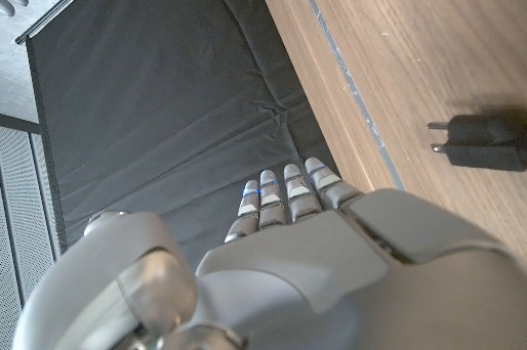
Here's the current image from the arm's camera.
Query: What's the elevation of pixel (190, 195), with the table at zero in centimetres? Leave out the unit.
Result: 36.7
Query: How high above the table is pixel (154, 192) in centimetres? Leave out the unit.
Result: 47.0
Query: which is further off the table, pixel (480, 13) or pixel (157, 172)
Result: pixel (157, 172)
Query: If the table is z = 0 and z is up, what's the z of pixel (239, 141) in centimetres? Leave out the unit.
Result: 19.4
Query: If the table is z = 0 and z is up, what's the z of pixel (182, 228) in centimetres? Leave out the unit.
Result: 41.5
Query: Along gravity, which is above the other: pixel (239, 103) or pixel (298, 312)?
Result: pixel (239, 103)
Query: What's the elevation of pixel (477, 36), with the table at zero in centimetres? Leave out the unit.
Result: 0.0
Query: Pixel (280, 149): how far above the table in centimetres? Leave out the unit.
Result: 10.5
